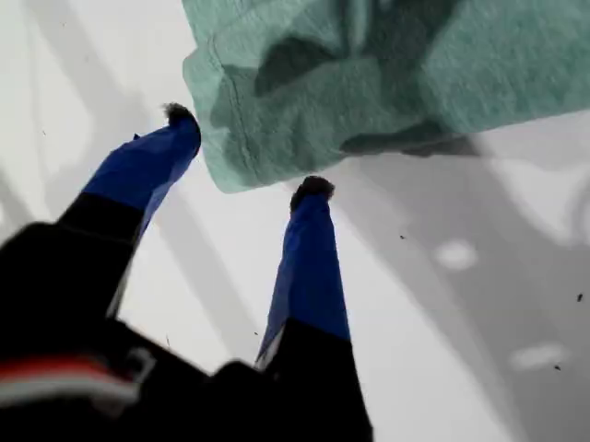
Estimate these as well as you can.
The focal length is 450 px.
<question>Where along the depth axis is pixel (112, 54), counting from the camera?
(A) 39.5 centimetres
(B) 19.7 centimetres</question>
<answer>B</answer>
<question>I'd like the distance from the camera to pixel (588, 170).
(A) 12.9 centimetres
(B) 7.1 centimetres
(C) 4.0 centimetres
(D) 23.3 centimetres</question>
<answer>A</answer>
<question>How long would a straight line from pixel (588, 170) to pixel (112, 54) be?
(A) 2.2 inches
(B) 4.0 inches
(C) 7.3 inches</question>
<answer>C</answer>
